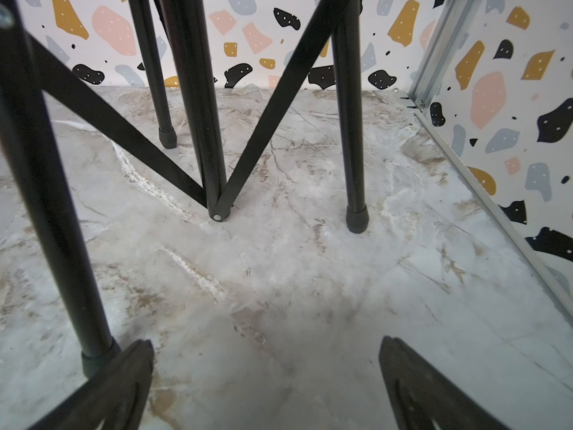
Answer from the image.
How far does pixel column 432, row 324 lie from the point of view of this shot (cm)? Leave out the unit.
17.2
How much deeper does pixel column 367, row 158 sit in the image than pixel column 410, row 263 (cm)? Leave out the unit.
8.1
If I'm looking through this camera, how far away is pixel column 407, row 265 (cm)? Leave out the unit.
19.9
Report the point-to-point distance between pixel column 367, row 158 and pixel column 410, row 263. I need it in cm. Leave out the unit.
12.6
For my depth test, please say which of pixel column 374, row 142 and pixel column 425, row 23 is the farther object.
pixel column 425, row 23
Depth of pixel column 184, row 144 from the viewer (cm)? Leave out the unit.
27.4
